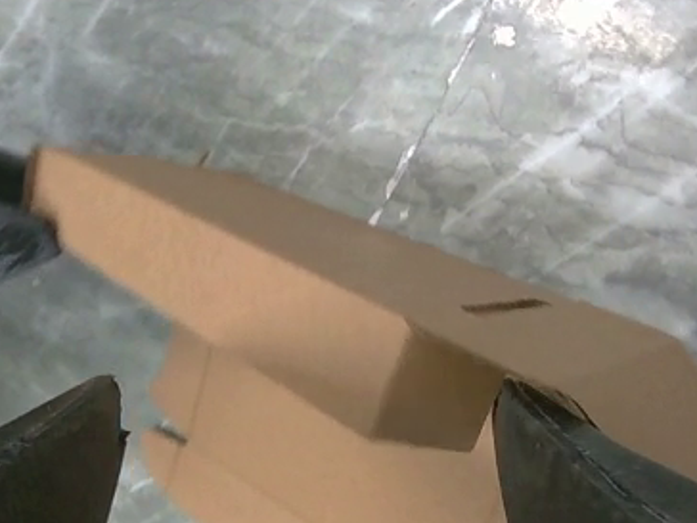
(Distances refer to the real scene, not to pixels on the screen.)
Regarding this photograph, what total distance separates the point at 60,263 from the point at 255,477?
0.405 feet

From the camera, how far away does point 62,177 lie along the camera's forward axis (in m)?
0.202

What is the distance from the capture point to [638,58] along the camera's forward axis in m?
0.211

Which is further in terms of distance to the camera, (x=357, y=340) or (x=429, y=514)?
(x=429, y=514)

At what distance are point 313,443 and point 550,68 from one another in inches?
5.74

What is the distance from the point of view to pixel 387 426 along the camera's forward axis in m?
0.156

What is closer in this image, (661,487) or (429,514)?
(661,487)

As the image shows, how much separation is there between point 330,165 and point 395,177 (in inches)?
0.94

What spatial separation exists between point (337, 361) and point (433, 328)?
0.073 feet

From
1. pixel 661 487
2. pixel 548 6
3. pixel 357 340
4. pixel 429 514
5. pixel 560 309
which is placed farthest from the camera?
pixel 429 514

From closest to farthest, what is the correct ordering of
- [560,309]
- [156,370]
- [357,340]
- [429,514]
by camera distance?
[357,340] → [560,309] → [429,514] → [156,370]

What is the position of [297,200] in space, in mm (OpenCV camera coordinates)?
(-17, -20, 252)

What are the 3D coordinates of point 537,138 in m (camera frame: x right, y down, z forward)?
(0.055, -0.036, 0.225)

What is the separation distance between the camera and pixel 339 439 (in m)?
0.259

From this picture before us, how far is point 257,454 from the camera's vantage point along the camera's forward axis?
0.276 m

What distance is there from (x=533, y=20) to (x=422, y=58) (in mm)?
35

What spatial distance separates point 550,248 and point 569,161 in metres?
0.026

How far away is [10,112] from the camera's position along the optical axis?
31.8cm

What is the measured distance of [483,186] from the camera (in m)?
0.234

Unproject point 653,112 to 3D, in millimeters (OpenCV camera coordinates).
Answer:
(84, -41, 211)

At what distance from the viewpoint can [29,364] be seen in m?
0.330

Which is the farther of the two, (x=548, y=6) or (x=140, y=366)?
(x=140, y=366)

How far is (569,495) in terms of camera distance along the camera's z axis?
0.102 metres
